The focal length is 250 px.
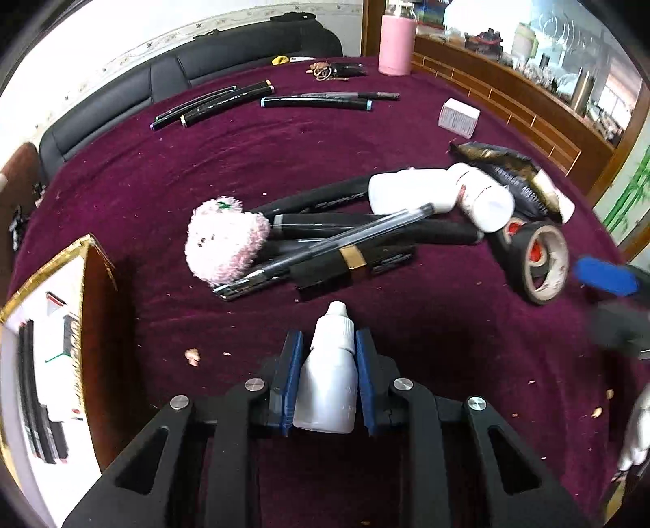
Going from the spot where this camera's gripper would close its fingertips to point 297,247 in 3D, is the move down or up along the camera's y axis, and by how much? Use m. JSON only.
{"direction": "up", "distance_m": 0.051}

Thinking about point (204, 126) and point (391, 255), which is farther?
point (204, 126)

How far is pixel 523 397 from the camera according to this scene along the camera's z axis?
10.4 cm

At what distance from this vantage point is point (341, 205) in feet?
0.57

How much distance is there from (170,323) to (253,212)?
3.52 inches

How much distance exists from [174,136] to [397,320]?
0.34 meters

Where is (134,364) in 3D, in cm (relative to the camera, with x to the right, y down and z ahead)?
(-12.0, 5.6, 11.4)

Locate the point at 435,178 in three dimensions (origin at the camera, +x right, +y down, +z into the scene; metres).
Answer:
(0.075, -0.066, 0.150)

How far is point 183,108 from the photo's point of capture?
275 millimetres

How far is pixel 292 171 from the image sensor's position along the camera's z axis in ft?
0.64

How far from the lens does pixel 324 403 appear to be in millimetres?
87

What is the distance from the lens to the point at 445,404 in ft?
0.22

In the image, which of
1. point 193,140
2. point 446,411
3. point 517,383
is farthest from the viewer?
point 193,140

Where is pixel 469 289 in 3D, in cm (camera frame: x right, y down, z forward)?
(9.3, 1.0, 14.2)

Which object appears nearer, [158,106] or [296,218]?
[296,218]

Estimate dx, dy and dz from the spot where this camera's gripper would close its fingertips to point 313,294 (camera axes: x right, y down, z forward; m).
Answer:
(-0.006, -0.024, 0.006)

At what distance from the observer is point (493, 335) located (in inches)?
4.96

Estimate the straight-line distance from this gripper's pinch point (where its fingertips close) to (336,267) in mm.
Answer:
40

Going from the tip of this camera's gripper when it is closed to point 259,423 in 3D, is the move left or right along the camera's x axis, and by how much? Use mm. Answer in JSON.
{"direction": "left", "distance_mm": 20}

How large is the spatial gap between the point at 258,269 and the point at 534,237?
174 millimetres

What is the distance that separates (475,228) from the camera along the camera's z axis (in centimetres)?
15.0

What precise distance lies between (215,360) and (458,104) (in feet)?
1.22

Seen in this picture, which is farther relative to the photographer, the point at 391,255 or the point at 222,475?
the point at 391,255

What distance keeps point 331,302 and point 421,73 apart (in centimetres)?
55.2

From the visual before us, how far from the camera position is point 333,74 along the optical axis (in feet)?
1.07

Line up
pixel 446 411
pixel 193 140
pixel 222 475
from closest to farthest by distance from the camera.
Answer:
pixel 222 475, pixel 446 411, pixel 193 140

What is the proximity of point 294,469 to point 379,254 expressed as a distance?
12.3cm
